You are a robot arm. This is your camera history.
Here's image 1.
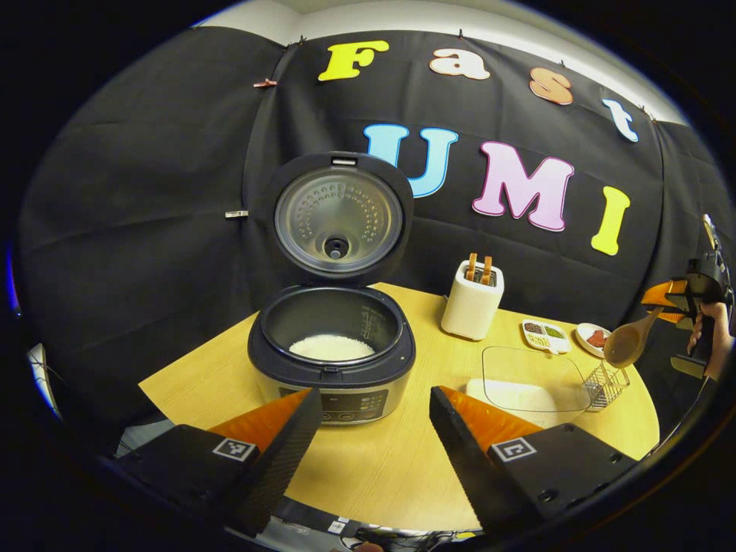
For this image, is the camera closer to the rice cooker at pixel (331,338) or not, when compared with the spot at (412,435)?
no
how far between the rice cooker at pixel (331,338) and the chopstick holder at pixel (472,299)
12.7 in or so.
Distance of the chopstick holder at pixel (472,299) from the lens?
Depth: 20.3 in.
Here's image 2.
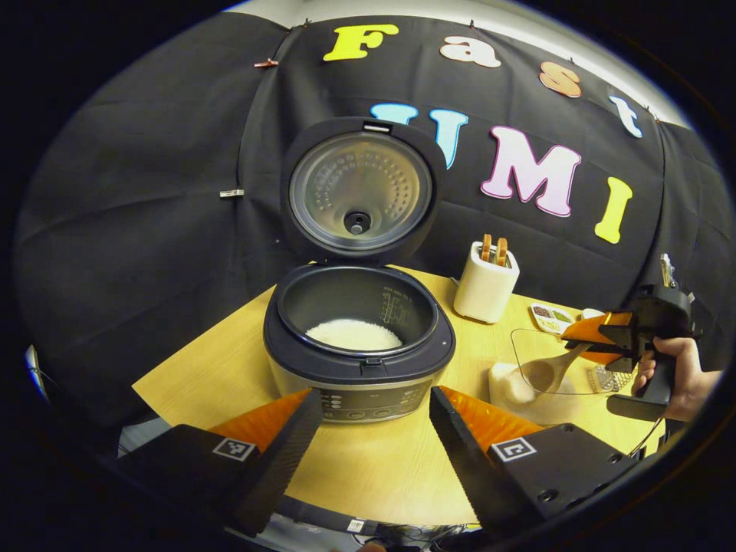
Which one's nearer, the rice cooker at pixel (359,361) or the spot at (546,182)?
That would be the rice cooker at pixel (359,361).
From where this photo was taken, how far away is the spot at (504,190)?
25.8 in or so.
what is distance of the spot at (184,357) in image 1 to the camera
14.8 in.
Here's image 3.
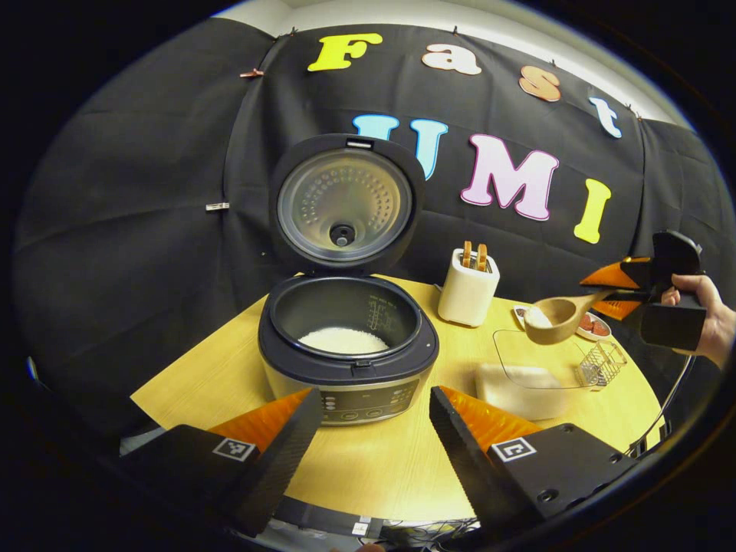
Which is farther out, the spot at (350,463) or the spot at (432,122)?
The farther one is the spot at (432,122).
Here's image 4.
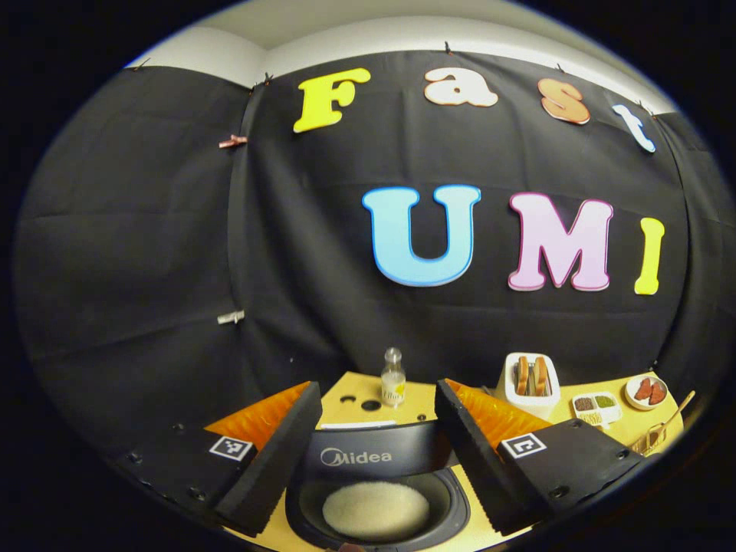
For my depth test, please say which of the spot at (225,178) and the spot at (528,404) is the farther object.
The more distant is the spot at (225,178).
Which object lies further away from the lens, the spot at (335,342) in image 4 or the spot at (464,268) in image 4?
The spot at (335,342) in image 4 lies farther out.
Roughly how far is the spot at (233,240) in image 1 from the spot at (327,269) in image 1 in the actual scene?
28.0 in
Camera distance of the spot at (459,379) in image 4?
Roughly 25.0 in from the viewpoint.
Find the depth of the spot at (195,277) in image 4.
Approximately 25.2 in.
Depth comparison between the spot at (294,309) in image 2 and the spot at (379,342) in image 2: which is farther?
It's the spot at (379,342) in image 2.
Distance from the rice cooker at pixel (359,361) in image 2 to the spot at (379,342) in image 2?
Close to 6.7 in.
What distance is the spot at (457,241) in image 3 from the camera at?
The camera is 30.8 in from the spot at (457,241) in image 3.
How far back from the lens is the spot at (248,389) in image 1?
The depth is 13.6 in.
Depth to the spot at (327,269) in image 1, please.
The depth is 16.8 in.
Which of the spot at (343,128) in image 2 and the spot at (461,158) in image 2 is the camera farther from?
The spot at (461,158) in image 2, by depth.
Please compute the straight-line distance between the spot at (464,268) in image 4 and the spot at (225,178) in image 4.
About 34.2 in apart.
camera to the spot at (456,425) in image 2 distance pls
3.6 in.
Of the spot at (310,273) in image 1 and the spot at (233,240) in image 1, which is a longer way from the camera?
The spot at (233,240) in image 1 is more distant.
